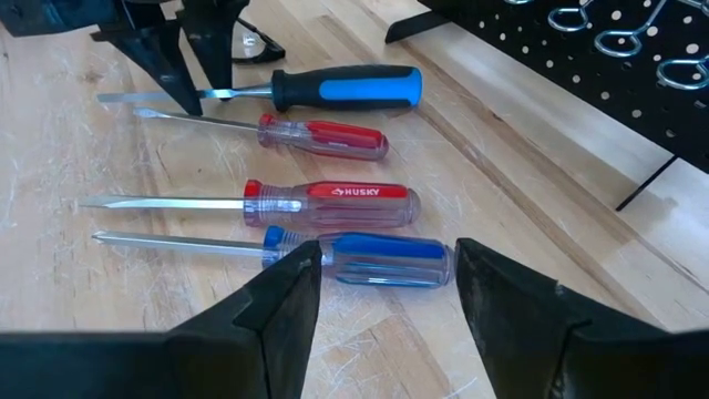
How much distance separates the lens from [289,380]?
0.248 ft

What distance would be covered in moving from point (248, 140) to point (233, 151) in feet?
0.052

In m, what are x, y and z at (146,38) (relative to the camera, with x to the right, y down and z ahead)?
(-0.131, -0.101, 0.226)

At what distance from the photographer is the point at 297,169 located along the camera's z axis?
262 millimetres

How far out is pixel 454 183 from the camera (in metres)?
0.261

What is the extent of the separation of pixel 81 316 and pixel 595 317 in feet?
0.762

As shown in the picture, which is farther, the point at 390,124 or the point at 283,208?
the point at 390,124

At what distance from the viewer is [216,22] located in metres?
0.255

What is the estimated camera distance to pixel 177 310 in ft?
0.642

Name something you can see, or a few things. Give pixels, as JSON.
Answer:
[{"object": "clear blue handle", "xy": [381, 257]}]

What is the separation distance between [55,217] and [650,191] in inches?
16.35

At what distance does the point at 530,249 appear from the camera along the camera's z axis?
23.0 centimetres

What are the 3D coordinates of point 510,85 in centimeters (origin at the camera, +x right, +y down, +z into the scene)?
(14.9, -10.6, 33.9)

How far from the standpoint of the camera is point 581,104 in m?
0.326

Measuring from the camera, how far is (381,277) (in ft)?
0.644

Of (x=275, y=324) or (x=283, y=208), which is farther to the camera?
(x=283, y=208)

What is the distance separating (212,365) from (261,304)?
0.081 ft

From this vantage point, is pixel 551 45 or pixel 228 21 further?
pixel 551 45
